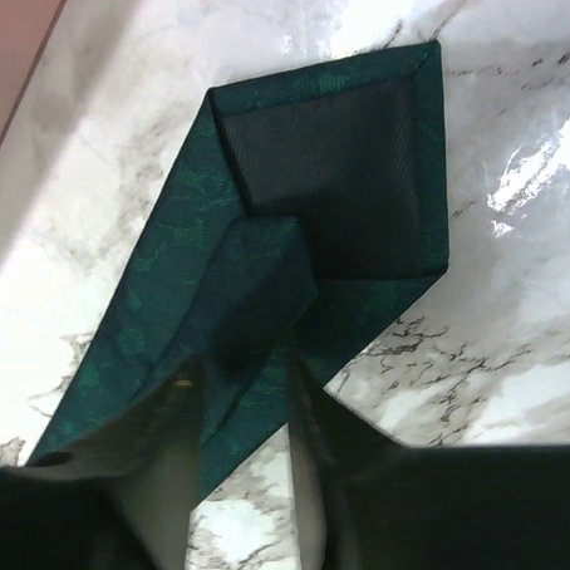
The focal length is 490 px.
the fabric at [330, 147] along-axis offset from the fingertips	3.4 cm
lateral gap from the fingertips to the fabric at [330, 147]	2.4 cm right
